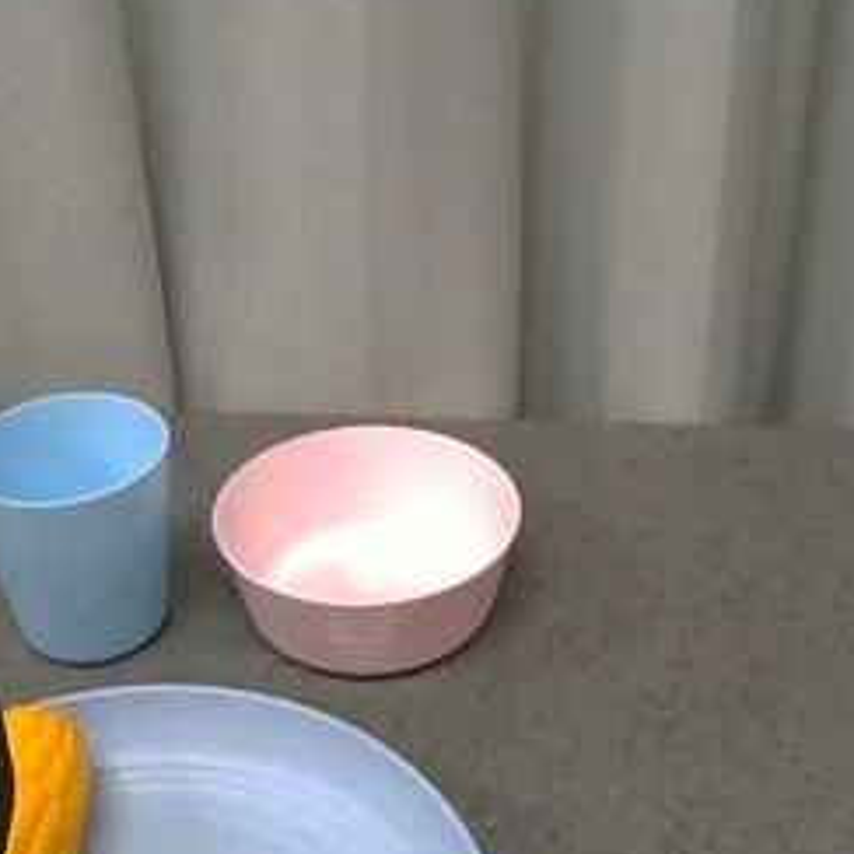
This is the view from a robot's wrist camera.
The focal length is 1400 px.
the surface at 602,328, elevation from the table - 4 cm.
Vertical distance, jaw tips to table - 28 cm.
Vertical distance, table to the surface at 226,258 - 8 cm.
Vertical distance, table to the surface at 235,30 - 19 cm.
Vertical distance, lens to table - 35 cm.
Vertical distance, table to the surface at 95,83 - 17 cm.
